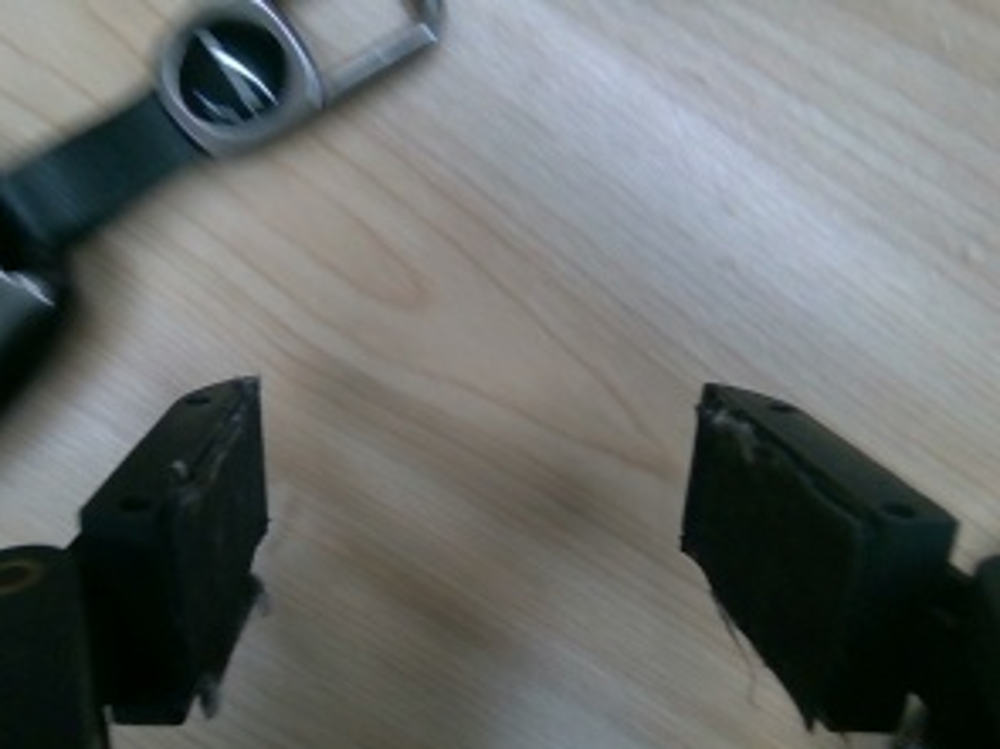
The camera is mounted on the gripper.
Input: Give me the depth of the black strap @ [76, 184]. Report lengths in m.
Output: 0.105 metres
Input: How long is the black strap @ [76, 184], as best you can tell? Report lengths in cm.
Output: 2.6 centimetres
